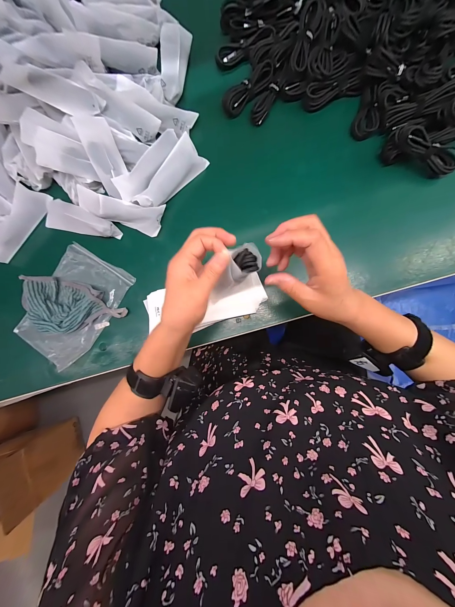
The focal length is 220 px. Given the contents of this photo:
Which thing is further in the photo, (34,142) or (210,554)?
(34,142)

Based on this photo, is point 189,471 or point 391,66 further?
point 391,66

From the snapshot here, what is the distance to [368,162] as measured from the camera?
1.326 ft

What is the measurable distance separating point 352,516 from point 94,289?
45.0cm

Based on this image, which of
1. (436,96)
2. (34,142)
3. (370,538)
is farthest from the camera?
(34,142)

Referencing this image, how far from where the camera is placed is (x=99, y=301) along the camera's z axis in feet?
1.34

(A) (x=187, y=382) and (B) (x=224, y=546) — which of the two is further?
(A) (x=187, y=382)

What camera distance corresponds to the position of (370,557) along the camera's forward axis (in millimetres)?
124

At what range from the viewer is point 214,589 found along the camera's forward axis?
0.13 metres

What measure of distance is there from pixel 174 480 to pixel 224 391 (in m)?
0.10

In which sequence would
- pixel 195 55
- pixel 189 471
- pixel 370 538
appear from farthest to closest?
pixel 195 55 → pixel 189 471 → pixel 370 538

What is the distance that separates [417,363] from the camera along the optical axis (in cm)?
27.2

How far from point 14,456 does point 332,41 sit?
1.48m

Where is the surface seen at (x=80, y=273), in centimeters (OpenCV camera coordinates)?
(-28.1, -5.8, 42.5)

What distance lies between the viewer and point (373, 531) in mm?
137

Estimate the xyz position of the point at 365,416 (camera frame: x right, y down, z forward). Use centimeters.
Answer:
(13.6, 11.1, 21.8)

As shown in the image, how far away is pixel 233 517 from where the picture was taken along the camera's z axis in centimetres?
15.8

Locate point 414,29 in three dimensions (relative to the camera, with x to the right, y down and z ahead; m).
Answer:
(0.293, -0.429, 0.347)

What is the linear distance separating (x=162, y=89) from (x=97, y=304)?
0.41 m

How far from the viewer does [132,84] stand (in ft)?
1.32

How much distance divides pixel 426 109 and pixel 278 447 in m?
0.54

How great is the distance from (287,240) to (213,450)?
214 mm

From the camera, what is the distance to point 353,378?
0.27m
